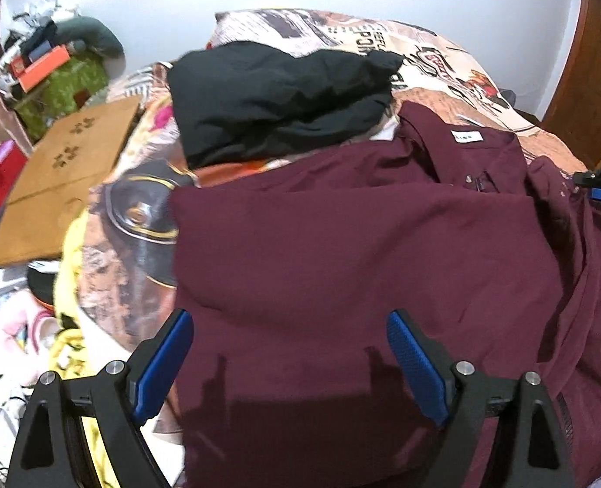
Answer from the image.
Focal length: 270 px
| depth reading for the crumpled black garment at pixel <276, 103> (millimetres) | 230 |
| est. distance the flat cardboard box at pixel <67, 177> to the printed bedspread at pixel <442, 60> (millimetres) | 897 |
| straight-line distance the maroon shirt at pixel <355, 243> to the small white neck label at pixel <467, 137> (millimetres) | 220 |
